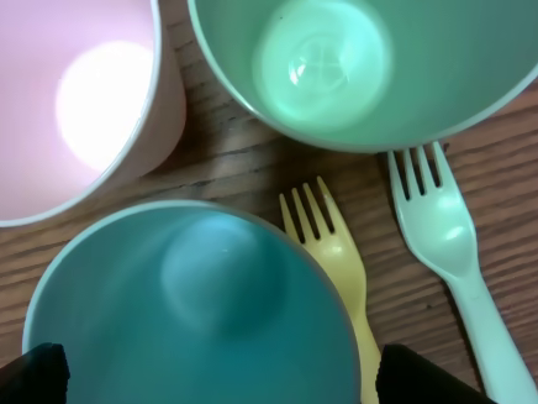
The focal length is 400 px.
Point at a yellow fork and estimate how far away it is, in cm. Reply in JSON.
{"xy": [341, 257], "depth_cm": 16.1}
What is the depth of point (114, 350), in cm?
12.3
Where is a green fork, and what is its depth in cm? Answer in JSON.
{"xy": [448, 267], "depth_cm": 15.3}
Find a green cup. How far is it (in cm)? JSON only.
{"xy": [381, 62], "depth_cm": 15.5}
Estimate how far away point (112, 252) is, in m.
0.11
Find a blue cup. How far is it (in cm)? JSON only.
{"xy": [194, 328], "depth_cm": 16.2}
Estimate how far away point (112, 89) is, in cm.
16.7
